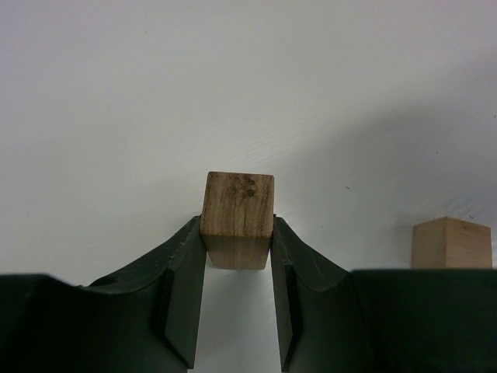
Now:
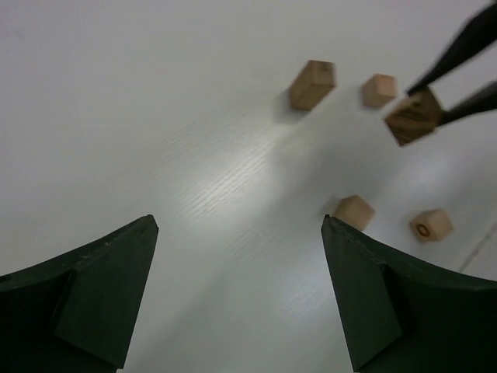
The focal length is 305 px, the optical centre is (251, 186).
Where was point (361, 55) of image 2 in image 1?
[421, 163]
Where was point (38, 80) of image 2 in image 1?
out of view
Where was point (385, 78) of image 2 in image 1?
[469, 229]
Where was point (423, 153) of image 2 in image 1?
out of view
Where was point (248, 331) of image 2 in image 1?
out of view
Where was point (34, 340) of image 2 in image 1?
on the gripper
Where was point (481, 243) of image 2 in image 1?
out of view
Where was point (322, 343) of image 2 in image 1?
out of view
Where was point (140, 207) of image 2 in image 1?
out of view
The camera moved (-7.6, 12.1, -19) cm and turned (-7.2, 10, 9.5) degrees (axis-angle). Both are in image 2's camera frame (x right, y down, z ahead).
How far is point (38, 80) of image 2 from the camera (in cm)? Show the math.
Match in image 1: out of view, so can't triangulate
Depth by eye ≈ 30.3 cm
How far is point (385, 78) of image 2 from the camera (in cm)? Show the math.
Match in image 1: (469, 229)
Lens distortion: small
Without the rotation = (469, 229) rotated by (7.2, -10, -9.5) degrees = (397, 160)
Shift in y = 160 − 78 = 82 px
Pixels from centre = 160 − 186 = -26 px
Depth = (focal length × move down − pixels from centre × move ahead) ÷ shift = (305 × 12.1 − (-26) × (-19)) ÷ 82 = (3690.5 − 494) ÷ 82 = 3196.5 ÷ 82 = 39.0 cm
